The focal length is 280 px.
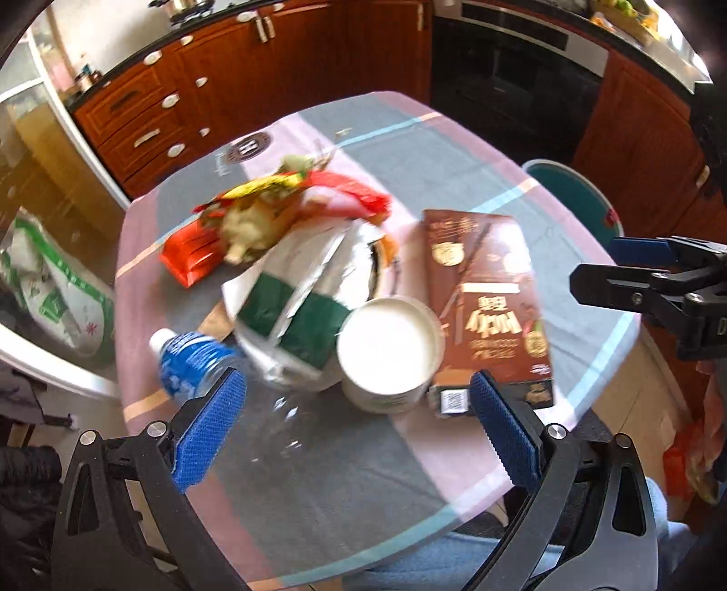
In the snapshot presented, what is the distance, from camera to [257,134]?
43.2cm

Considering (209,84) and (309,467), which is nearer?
(309,467)

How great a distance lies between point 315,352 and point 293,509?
5.57 inches

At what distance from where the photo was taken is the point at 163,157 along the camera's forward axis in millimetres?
907

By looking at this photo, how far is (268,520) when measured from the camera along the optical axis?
0.561 feet

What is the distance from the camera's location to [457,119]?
86.3 centimetres

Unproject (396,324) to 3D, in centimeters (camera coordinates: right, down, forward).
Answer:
(2.2, 1.6, 14.8)

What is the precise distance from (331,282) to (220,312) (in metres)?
0.132

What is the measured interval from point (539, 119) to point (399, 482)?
922 mm

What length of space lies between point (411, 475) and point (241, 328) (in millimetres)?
183

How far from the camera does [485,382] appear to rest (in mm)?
96

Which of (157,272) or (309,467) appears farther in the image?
(157,272)

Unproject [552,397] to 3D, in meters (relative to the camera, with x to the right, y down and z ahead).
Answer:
(0.155, 0.081, 0.168)

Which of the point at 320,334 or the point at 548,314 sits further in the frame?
the point at 548,314

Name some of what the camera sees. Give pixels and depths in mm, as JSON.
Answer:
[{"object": "blue-labelled plastic bottle", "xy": [186, 364], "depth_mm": 179}, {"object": "dark oven", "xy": [514, 82], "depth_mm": 549}, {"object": "teal bin", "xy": [573, 200], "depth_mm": 419}, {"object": "brown snack box", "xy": [489, 300], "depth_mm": 220}, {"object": "white paper cup", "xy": [391, 353], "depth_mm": 143}]

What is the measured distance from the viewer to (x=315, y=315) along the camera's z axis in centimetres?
19.7

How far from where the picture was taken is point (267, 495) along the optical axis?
0.601ft

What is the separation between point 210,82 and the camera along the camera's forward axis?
0.787 meters
